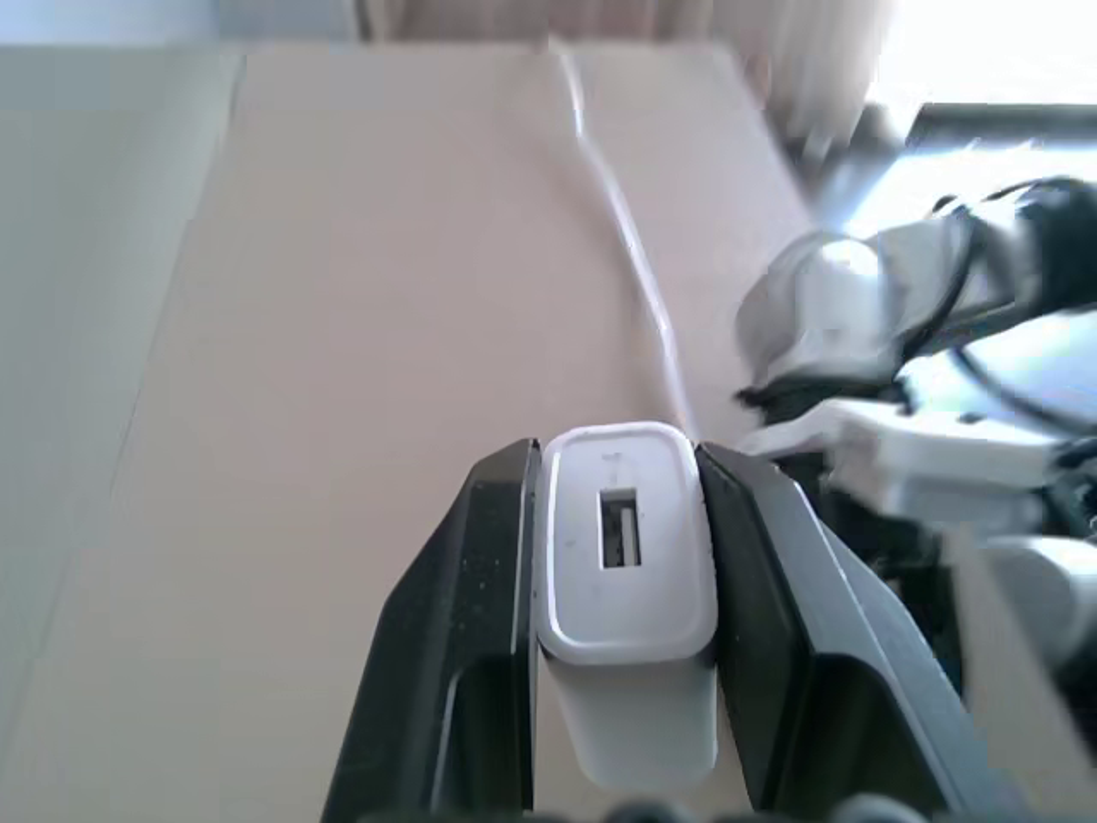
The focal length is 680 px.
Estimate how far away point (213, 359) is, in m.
0.356
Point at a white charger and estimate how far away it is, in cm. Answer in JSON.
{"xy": [626, 578], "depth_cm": 7.7}
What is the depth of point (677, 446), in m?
0.091
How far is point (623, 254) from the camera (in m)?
0.422
